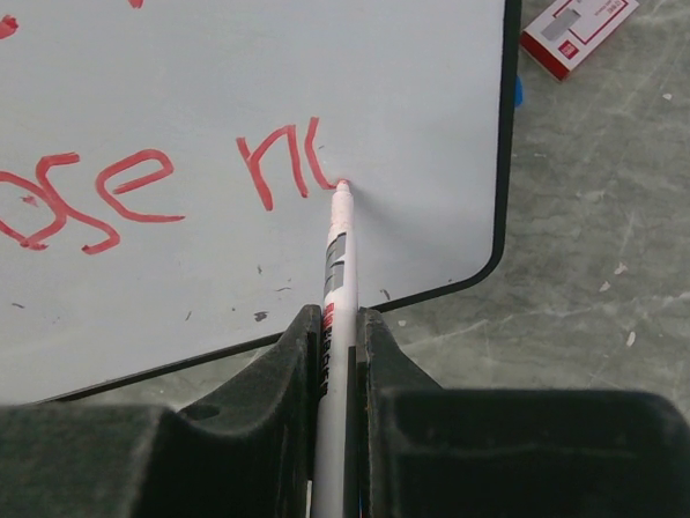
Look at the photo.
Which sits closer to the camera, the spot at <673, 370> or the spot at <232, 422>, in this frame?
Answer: the spot at <232, 422>
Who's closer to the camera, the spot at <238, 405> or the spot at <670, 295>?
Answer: the spot at <238, 405>
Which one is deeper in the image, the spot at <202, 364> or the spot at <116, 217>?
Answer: the spot at <202, 364>
